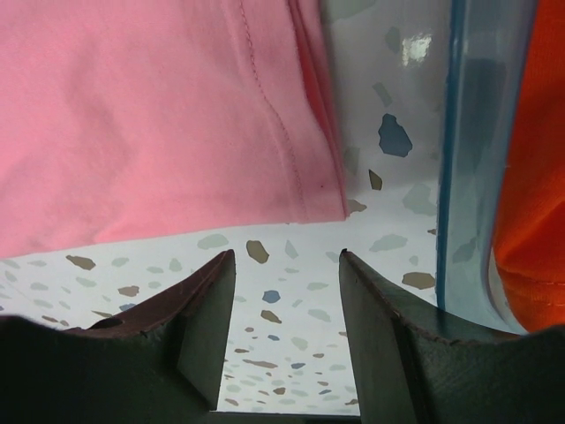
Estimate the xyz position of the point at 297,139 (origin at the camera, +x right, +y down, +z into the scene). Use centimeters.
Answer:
(0.4, -3.4, 15.1)

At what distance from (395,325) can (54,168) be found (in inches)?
7.40

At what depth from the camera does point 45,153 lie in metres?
0.174

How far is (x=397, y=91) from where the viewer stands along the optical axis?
0.133m

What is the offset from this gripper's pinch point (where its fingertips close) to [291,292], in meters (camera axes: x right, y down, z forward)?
(0.003, 0.032, 0.082)

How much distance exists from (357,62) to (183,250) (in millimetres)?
148

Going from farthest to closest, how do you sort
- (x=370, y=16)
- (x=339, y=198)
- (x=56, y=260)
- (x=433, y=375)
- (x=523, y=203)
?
(x=56, y=260) → (x=339, y=198) → (x=370, y=16) → (x=523, y=203) → (x=433, y=375)

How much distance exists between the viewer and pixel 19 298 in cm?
28.3

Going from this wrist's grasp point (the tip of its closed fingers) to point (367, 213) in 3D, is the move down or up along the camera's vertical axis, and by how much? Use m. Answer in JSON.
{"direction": "up", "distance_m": 0.020}

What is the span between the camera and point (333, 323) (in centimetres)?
25.2

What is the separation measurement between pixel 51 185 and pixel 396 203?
0.609 ft

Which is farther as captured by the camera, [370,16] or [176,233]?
[176,233]

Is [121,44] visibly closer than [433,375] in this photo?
No

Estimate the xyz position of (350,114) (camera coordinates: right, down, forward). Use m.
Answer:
(0.025, -0.042, 0.142)

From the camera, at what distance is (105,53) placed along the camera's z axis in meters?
0.136

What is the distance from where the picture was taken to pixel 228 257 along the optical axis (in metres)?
0.134

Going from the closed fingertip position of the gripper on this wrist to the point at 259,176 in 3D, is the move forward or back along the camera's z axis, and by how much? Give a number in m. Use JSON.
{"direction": "forward", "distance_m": 0.019}

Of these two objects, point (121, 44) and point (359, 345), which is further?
point (121, 44)

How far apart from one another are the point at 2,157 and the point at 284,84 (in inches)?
6.18

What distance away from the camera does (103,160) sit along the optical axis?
173mm

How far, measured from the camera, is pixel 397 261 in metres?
0.199

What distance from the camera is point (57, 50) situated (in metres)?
0.137

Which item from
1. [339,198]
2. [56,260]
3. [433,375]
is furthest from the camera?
[56,260]

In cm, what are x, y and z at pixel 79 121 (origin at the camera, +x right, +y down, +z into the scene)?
(-9.7, -4.4, 15.9)

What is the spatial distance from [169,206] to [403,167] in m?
0.123

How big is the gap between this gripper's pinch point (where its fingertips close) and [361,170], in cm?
5.3

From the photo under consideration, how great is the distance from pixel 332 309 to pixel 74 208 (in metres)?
0.173
